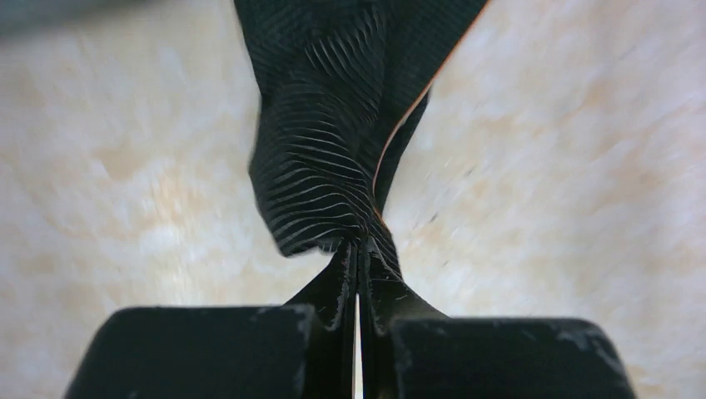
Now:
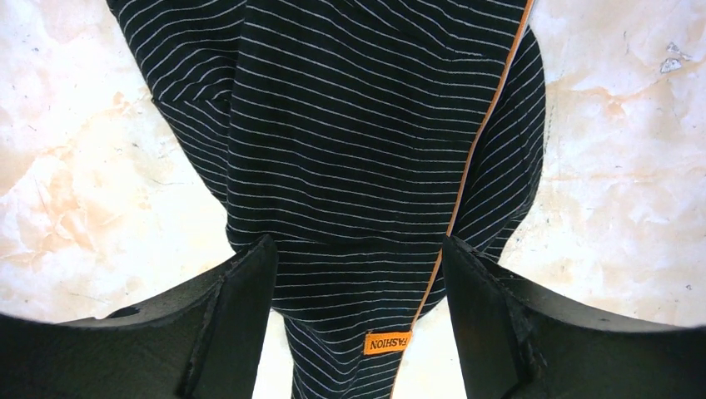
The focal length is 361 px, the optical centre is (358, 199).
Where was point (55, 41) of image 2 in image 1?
[187, 77]
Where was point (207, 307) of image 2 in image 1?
on the gripper
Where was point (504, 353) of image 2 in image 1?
on the gripper
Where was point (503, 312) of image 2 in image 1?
on the gripper
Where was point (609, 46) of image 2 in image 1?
[531, 99]
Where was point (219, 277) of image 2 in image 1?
on the gripper
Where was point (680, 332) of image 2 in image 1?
on the gripper
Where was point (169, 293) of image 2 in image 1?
on the gripper
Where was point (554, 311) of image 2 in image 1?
on the gripper
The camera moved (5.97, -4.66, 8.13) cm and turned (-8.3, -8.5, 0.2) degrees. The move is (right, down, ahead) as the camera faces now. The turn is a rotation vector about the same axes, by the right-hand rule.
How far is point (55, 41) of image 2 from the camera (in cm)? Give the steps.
Match in image 1: (187, 77)
Lens distortion: small
Corrected for the turn = (187, 77) rotated by (8.3, 8.5, -0.2) degrees = (240, 25)
Disparity in x = 240 − 55 = 185 px
Pixels from centre = 240 − 358 = -118 px
Depth = (focal length × move right − pixels from centre × move ahead) ÷ disparity = (361 × 5.97 − (-118) × 8.13) ÷ 185 = (2155.17 − (-959.34)) ÷ 185 = 3114.51 ÷ 185 = 16.8 cm
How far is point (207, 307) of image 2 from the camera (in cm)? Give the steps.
Match in image 1: it moves with the camera, so can't triangulate
Depth ≈ 8.1 cm
